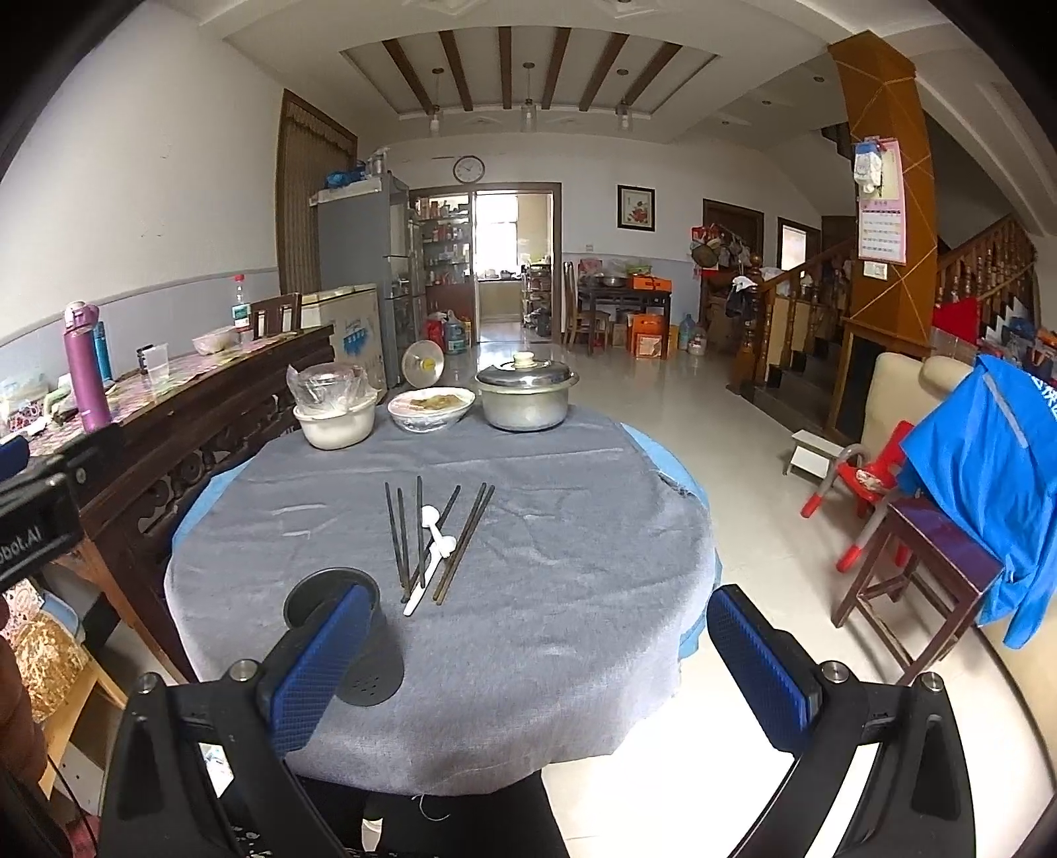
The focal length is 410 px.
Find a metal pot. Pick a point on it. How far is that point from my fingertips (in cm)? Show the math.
Where the fingertips would meet: pixel (538, 577), depth ≈ 12.9 cm
Metal pot: pixel (526, 391), depth ≈ 74.8 cm
Ahead = object depth - fingertip depth = 74.8 - 12.9 = 61.9 cm
Right of the fingertips ≈ -1.7 cm
Down from the fingertips ≈ -17.4 cm
Total distance = √(ahead² + right² + down²) = √(61.9² + (-1.7)² + (-17.4)²) = 64.3 cm
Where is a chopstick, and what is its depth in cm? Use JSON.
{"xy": [479, 507], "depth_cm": 56.7}
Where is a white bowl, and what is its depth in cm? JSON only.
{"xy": [328, 433], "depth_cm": 71.9}
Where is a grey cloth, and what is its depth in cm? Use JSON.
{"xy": [548, 647], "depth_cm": 35.5}
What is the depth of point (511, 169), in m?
3.86
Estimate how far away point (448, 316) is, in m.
4.37
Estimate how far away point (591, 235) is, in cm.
429.9
